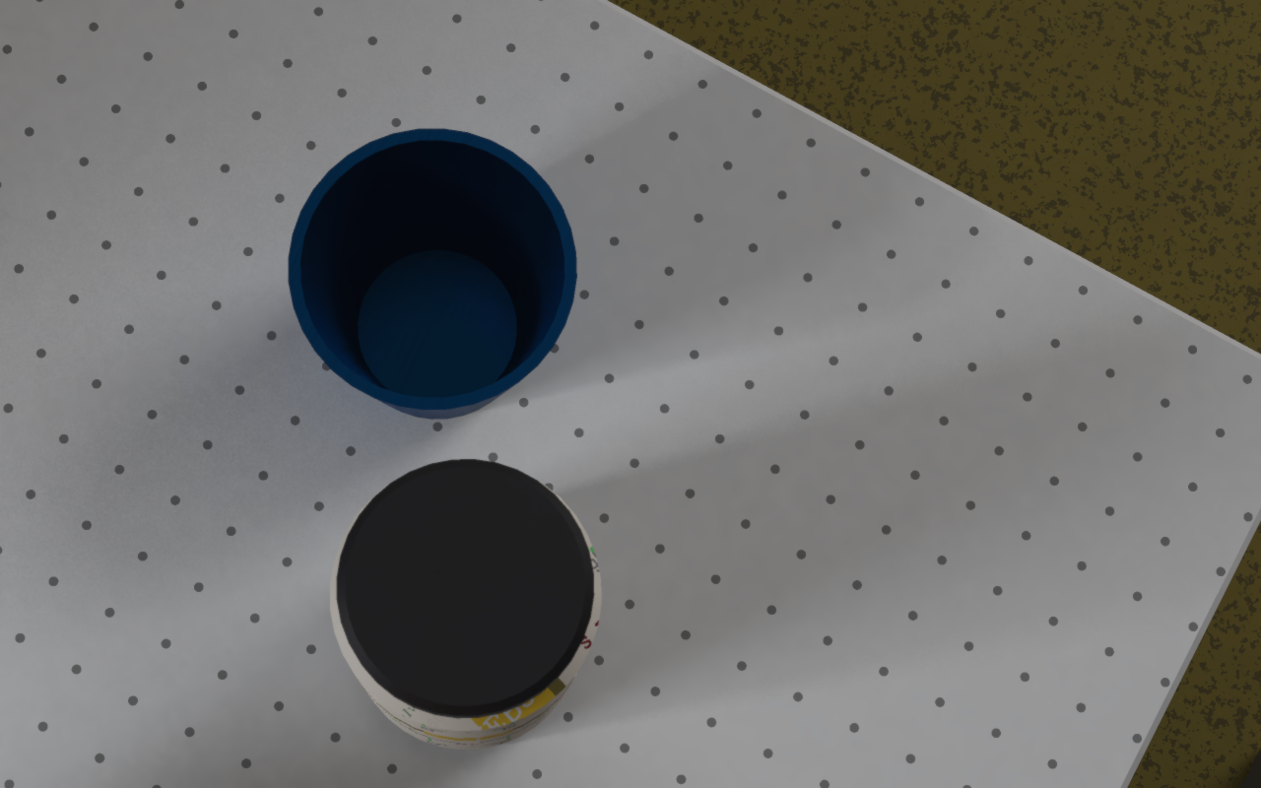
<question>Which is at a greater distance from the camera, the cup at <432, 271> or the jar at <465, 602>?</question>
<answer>cup</answer>
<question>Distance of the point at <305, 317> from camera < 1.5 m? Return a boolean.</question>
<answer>true</answer>
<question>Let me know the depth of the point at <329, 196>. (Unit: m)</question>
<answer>0.640</answer>
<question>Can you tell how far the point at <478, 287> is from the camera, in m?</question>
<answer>0.711</answer>
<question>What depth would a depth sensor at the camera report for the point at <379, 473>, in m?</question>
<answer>0.705</answer>
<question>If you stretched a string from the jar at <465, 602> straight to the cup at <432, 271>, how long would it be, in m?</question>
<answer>0.169</answer>
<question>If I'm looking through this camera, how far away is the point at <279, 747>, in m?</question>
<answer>0.691</answer>
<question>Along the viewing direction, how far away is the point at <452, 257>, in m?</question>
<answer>0.712</answer>
